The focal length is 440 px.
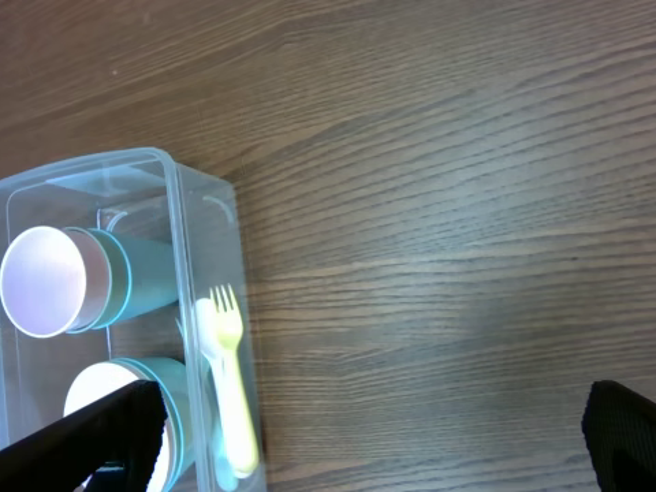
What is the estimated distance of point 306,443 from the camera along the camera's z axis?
1.256 ft

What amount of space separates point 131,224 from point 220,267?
0.428 ft

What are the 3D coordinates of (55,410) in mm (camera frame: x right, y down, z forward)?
(-239, 146, 412)

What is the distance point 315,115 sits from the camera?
1.260ft

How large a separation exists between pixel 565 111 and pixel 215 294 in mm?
307

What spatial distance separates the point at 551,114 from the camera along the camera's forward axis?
315mm

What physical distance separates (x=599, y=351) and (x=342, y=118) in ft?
0.885

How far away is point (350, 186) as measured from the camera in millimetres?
371

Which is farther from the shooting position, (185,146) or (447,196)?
(185,146)

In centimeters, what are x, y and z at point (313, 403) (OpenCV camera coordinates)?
(-1.1, 13.5, 38.1)

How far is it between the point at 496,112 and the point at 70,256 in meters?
0.320

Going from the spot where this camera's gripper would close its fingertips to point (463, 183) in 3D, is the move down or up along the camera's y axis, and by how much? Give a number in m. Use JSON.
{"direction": "up", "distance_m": 0.083}

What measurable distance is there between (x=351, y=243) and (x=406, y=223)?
4.9cm

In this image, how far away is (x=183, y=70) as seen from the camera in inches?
17.06

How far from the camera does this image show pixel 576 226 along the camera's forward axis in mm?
308

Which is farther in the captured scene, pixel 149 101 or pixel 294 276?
pixel 149 101

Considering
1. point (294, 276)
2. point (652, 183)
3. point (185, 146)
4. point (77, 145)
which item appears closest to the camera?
point (652, 183)

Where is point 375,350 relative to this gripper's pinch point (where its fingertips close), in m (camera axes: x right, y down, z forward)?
(0.031, 0.051, 0.268)

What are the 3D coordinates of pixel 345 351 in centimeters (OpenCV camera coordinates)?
(1.5, 8.9, 37.2)

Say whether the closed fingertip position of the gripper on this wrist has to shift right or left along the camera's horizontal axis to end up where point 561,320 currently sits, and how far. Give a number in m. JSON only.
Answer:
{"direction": "right", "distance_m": 0.163}

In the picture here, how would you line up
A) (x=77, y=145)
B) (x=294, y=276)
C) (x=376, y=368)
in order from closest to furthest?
(x=376, y=368) < (x=294, y=276) < (x=77, y=145)

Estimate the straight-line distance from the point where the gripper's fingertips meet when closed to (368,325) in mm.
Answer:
273

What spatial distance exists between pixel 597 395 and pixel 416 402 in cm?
28.0

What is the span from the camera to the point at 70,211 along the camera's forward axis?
43.5 cm

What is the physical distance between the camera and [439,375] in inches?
13.49

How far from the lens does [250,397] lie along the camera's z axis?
1.307 feet

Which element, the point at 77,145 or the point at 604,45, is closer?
the point at 604,45
